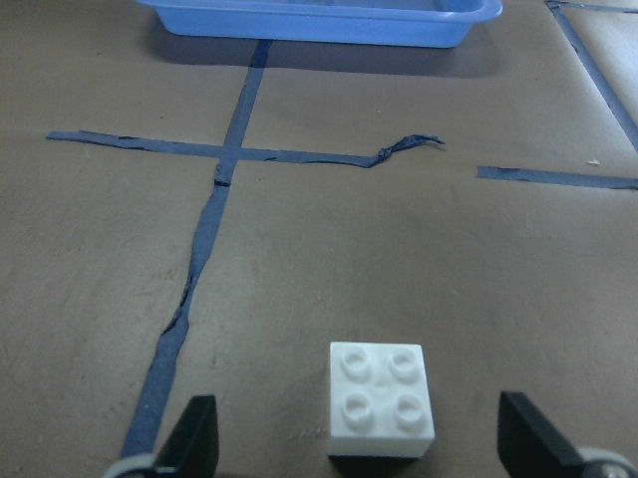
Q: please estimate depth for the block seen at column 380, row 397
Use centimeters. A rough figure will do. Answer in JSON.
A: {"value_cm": 15}
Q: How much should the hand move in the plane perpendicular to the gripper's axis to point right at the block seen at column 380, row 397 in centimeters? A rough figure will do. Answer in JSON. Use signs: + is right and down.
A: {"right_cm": 1, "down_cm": -1}
